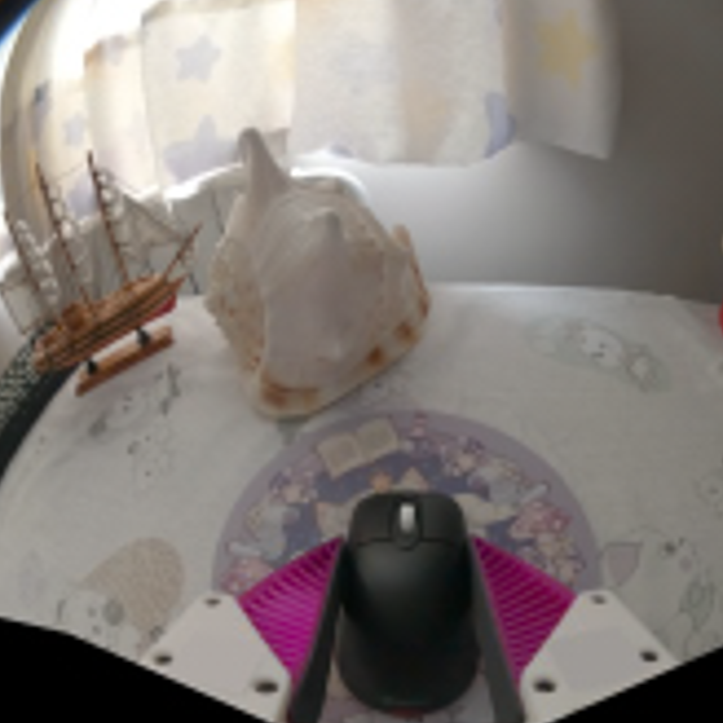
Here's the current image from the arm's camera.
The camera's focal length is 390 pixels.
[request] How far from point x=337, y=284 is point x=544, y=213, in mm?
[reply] 474 millimeters
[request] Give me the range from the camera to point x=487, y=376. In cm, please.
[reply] 29.1 centimeters
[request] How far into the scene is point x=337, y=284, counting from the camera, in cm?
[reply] 24.1 centimeters
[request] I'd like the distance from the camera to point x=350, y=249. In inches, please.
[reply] 9.6 inches
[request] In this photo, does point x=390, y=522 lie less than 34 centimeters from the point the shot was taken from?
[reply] yes
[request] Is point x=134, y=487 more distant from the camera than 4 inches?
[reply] yes
